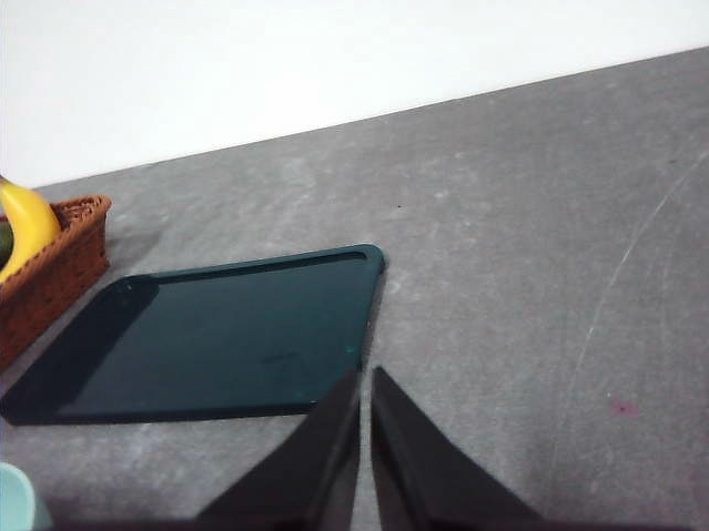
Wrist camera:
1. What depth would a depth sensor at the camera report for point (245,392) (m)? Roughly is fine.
0.30 m
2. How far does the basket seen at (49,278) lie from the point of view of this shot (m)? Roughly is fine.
0.44 m
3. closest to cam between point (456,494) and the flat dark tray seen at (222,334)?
point (456,494)
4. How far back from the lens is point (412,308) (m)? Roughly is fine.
0.33 m
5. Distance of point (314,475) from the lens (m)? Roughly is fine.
0.08 m
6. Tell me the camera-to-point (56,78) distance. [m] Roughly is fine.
0.77 m
